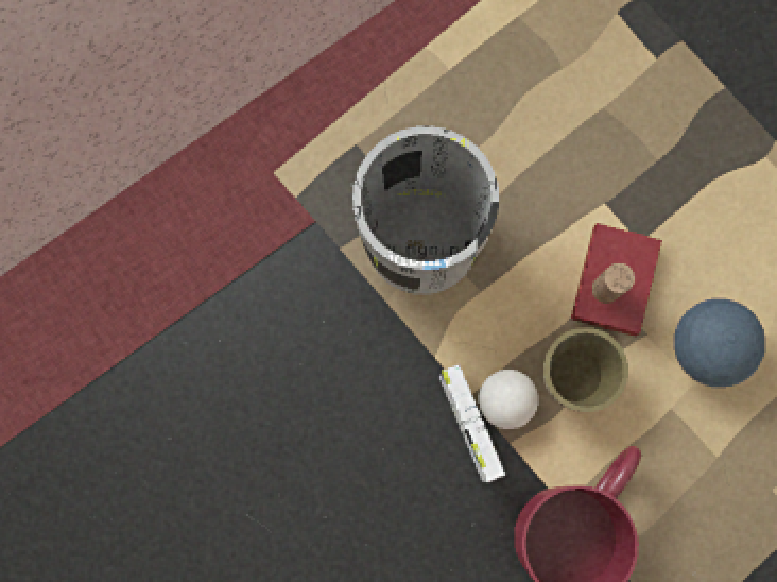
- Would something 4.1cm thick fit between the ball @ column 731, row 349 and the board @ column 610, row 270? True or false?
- false
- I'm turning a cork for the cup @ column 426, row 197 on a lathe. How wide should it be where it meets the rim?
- about 7.8cm
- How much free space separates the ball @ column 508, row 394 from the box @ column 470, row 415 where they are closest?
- about 0.4cm
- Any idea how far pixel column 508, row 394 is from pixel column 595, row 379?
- about 7.5cm
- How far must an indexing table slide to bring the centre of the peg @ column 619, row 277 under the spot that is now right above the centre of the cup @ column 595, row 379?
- about 6.1cm
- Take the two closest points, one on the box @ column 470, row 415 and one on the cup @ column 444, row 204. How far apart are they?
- about 5.3cm
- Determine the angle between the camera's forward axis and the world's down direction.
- about 9 deg
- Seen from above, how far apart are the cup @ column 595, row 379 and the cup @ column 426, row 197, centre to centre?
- about 14.3cm
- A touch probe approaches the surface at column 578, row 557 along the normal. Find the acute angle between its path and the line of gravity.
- about 0 deg
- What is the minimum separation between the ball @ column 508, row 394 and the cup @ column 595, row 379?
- about 0.7cm
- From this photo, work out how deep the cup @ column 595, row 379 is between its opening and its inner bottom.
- about 4.7cm
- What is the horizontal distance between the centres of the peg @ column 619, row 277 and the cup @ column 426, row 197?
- about 13.1cm
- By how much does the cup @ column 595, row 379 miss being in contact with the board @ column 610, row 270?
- about 1.4cm
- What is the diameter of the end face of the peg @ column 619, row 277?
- about 1.9cm
